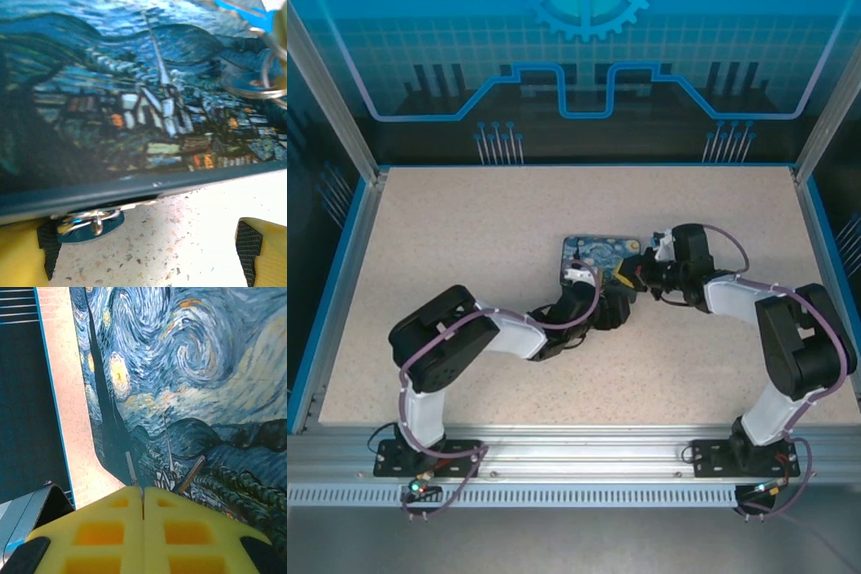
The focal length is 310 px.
How far do I need to slide sideways to line up with the key at [131, 471]? No need to be exact. Reply in plain English.
Seen from the wrist camera, the key at [131, 471] is offset from the fingertips by 6 mm to the left.
Given the gripper's current pointing direction, how far ahead of the fingertips is the key at [131, 471]? No need to be exact. Reply in plain English.
The forward distance from the fingertips along the gripper's axis to the key at [131, 471] is 55 mm.
